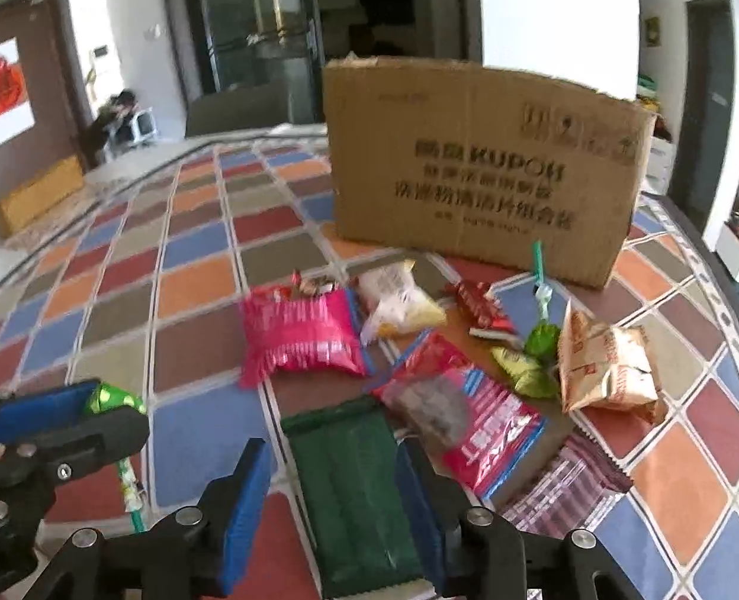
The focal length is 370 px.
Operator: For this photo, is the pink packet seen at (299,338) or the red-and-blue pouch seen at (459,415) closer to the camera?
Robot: the red-and-blue pouch
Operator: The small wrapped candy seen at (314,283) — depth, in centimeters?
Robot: 24.1 centimeters
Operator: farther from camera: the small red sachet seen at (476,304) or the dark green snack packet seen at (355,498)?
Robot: the small red sachet
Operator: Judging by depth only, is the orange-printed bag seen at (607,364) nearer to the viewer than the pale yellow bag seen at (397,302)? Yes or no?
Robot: yes
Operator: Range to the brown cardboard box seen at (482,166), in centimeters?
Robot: 23.0 centimeters
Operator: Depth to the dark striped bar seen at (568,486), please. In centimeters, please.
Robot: 13.1 centimeters
